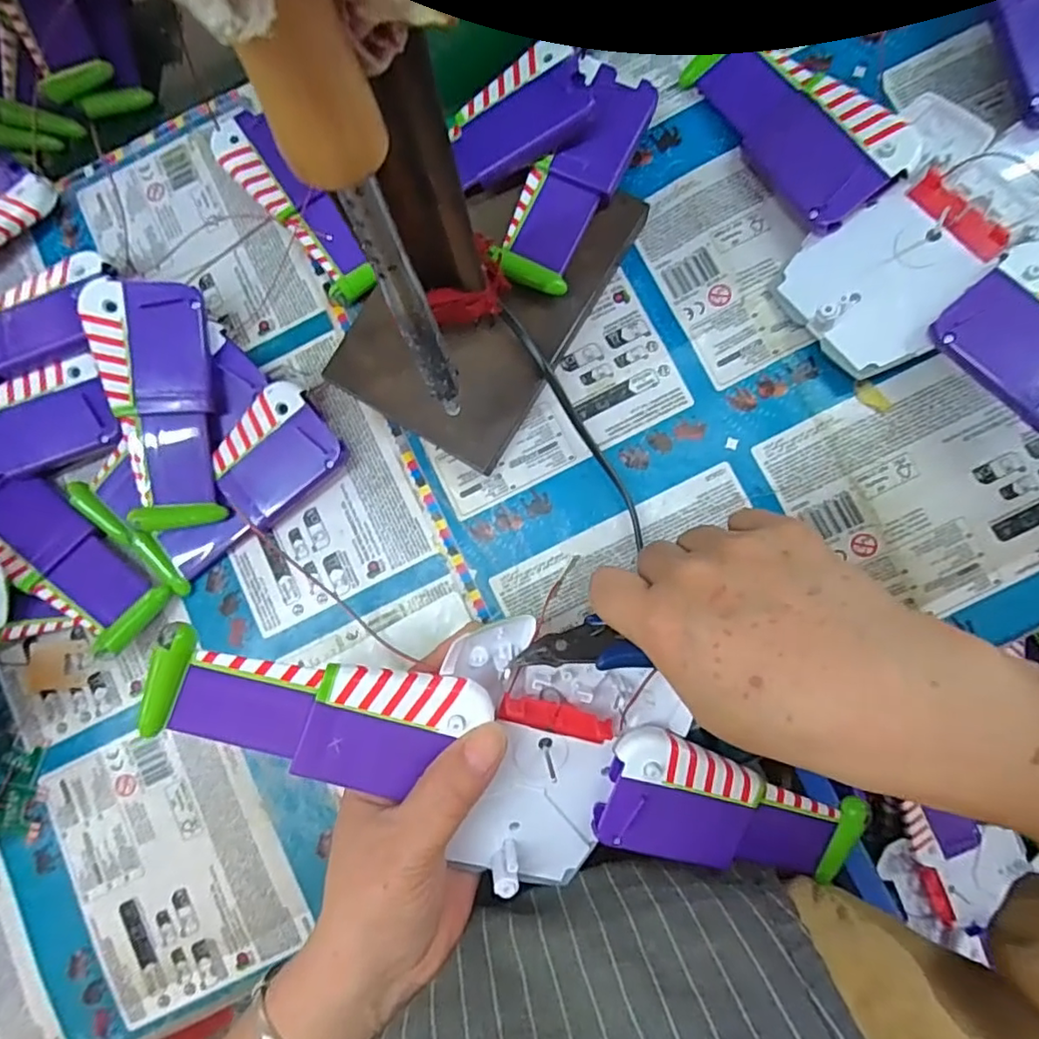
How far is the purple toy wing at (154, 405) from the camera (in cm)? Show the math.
Edge pixels: (139, 281), (162, 506)
Physical span ≈ 11.2 cm
Span in pixels = √((162 − 139)² + (506 − 281)²) = 226 px
Focal length ≈ 590 px
Distance from the camera = focal length × physical span / span in pixels = 590 × 11.2 / 226 = 29.2 cm
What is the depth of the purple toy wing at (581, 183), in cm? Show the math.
Edge pixels: (652, 86), (537, 273)
Physical span ≈ 10.7 cm
Span in pixels = √((652 − 537)² + (273 − 86)²) = 220 px
Distance from the camera = focal length × physical span / span in pixels = 590 × 10.7 / 220 = 28.7 cm
